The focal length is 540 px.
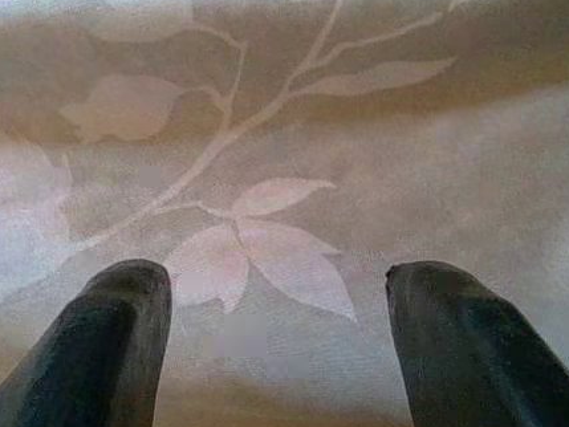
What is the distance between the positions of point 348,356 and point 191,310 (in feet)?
0.128

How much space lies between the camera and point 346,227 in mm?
132

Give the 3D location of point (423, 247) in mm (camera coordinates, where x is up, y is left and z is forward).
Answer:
(-8, -33, 129)

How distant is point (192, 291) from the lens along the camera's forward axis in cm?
13.0

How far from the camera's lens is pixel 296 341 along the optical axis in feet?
0.400

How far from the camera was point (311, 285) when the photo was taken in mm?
127

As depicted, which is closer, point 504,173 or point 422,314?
point 422,314

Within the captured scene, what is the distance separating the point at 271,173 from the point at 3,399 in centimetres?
9.0

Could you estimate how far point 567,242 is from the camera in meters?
0.124

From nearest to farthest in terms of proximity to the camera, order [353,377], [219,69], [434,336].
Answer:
[434,336]
[353,377]
[219,69]

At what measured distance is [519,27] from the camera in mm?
138

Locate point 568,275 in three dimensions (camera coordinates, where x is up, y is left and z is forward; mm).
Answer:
(-14, -64, 121)

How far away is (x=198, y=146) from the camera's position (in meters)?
0.142

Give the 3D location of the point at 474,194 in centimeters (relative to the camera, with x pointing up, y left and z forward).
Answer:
(0.5, -4.6, 13.1)

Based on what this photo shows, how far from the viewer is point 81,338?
6.5 centimetres

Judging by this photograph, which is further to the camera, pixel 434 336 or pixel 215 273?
pixel 215 273

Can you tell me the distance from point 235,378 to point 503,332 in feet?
0.225

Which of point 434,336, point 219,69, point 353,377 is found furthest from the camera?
point 219,69

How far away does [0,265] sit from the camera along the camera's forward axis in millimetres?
135

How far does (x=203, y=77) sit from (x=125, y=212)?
1.64 inches

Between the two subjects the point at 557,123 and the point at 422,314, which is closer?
the point at 422,314

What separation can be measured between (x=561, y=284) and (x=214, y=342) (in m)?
0.080

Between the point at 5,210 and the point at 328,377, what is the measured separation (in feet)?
0.313
